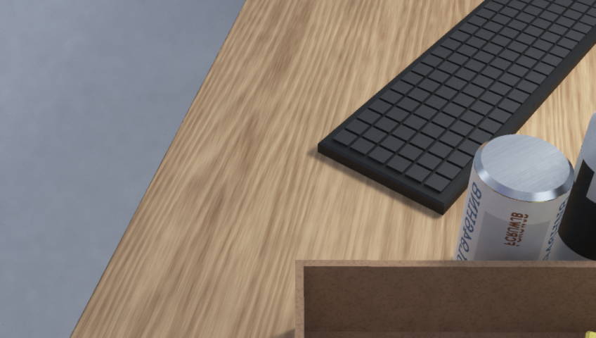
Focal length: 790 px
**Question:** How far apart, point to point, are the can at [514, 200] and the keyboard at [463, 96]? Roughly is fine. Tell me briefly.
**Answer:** The distance of the can at [514, 200] from the keyboard at [463, 96] is about 10 inches.

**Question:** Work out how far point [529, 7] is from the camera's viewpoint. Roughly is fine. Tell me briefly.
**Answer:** From where the picture was taken, point [529, 7] is about 34 inches away.

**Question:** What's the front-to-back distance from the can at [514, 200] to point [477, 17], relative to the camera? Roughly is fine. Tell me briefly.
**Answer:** Depth-wise, point [477, 17] exceeds the can at [514, 200] by 14 inches.

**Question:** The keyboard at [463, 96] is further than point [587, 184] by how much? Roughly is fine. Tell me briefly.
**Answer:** The keyboard at [463, 96] is more remote from the camera than point [587, 184] by 8 inches.

